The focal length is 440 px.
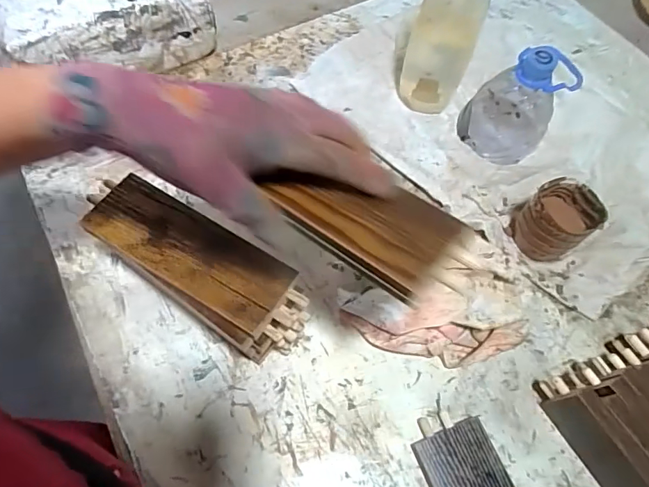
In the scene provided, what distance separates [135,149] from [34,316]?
1554 millimetres

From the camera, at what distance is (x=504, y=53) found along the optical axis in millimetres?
646

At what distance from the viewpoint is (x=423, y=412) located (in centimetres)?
41.1

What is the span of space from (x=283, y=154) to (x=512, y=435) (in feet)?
1.115

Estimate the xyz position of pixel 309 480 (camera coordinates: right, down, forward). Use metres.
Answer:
(-0.013, 0.203, 0.380)

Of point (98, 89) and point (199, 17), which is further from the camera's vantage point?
point (199, 17)

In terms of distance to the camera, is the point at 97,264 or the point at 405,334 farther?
the point at 97,264

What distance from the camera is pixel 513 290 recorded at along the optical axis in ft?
1.449

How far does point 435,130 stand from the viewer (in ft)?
1.862

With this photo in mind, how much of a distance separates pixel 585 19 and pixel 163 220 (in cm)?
70.1

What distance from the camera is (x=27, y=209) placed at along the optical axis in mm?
1518

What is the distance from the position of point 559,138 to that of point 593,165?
57 mm

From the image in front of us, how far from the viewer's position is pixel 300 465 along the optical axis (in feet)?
1.264

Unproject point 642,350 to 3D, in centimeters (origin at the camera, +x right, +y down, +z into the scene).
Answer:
(30.0, 10.1, 41.8)

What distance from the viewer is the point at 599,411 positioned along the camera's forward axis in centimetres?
35.6

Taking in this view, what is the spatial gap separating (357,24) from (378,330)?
469mm

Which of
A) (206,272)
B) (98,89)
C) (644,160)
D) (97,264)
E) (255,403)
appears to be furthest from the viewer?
(644,160)

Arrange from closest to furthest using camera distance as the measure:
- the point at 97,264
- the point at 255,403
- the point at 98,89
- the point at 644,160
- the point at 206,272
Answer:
the point at 98,89, the point at 206,272, the point at 255,403, the point at 97,264, the point at 644,160

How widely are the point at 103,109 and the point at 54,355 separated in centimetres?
153.8

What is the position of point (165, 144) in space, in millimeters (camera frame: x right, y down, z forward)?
(-82, -51, 228)

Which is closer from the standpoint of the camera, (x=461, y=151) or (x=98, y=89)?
(x=98, y=89)

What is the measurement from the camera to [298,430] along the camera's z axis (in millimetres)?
397

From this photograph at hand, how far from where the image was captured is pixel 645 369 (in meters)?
0.375
